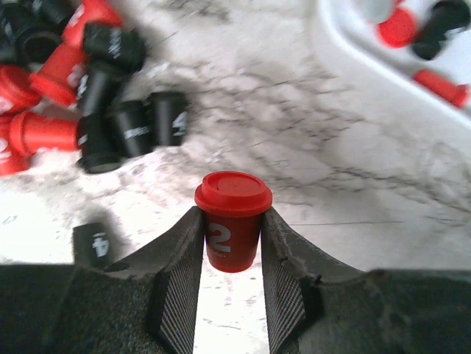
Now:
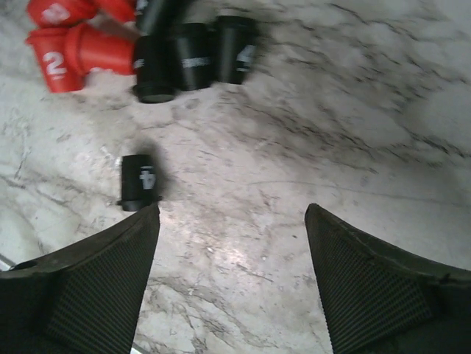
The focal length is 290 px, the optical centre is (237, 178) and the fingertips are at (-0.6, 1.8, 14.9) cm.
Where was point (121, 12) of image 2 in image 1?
[64, 98]
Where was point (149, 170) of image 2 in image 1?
[101, 237]
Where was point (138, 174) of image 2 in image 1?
[91, 243]
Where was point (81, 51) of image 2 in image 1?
[25, 135]
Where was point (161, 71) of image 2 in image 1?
[105, 144]
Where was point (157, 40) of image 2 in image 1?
[99, 118]
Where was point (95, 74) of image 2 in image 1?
[40, 153]
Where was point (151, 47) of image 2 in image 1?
[94, 124]
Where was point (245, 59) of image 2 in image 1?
[180, 124]
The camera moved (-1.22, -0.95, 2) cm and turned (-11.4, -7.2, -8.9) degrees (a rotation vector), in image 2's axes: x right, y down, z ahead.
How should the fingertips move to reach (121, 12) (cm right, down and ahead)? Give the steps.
Match in image 1: (64, 98)
Lens distortion: small
With the camera's turn undone = (64, 98) rotated by (11.4, 7.2, 8.9) degrees = (117, 15)
Shift in x = 117 − 121 = -4 px, too small to triangulate
Depth ≈ 20.3 cm
Right of the camera = (x − centre x) × depth / focal length = (121 − 237) × 20.3 / 290 = -8.1 cm
Down from the camera = (y − centre y) × depth / focal length = (12 − 178) × 20.3 / 290 = -11.6 cm
From the fingertips = (right, down, depth) − fingertips = (-8.1, -11.6, 20.3) − (-0.6, 1.8, 14.9) = (-7.5, -13.4, 5.4) cm
Would closing now pinch that exact spot? no
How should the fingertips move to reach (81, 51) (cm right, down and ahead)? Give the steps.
Match in image 1: (25, 135)
Lens distortion: small
With the camera's turn undone = (25, 135) rotated by (11.4, 7.2, 8.9) degrees = (79, 50)
Shift in x = 79 − 81 = -2 px, too small to triangulate
Depth ≈ 20.3 cm
Right of the camera ≈ -11.1 cm
Down from the camera ≈ -9.0 cm
From the fingertips = (right, down, depth) − fingertips = (-11.1, -9.0, 20.3) − (-0.6, 1.8, 14.9) = (-10.5, -10.8, 5.4) cm
Would closing now pinch that exact spot? no
